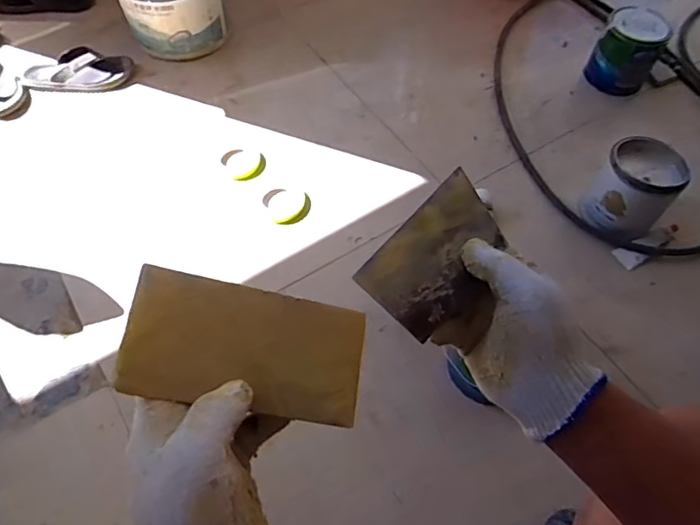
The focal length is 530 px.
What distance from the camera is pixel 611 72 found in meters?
1.423

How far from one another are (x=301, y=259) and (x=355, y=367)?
75.0cm

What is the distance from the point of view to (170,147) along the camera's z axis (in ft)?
4.150

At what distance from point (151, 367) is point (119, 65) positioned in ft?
4.261

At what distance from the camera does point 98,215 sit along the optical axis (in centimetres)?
116.9

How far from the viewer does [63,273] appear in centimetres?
107.1

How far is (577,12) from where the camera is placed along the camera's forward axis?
147.1 cm

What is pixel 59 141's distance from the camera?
1.286m

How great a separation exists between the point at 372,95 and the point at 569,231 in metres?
0.596

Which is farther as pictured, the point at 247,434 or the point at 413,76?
the point at 413,76

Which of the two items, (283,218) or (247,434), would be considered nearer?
(247,434)

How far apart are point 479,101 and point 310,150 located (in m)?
0.468

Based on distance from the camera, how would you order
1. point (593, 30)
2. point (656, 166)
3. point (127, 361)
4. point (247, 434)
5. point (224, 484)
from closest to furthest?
point (224, 484) < point (127, 361) < point (247, 434) < point (656, 166) < point (593, 30)

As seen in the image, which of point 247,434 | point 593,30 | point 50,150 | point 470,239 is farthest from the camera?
point 593,30

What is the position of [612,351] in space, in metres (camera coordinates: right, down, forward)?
(0.509, 0.172, 1.024)

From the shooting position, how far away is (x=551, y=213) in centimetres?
122.6

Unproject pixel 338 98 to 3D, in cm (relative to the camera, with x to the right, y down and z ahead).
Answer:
(-3.0, -42.8, 137.4)

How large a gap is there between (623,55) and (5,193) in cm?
154.8

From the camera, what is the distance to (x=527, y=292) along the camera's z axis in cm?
37.6

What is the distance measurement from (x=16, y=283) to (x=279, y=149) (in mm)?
624

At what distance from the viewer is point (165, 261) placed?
110.0 centimetres

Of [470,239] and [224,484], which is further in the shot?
[470,239]

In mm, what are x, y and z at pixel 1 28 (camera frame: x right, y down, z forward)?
(-986, -663, 1491)
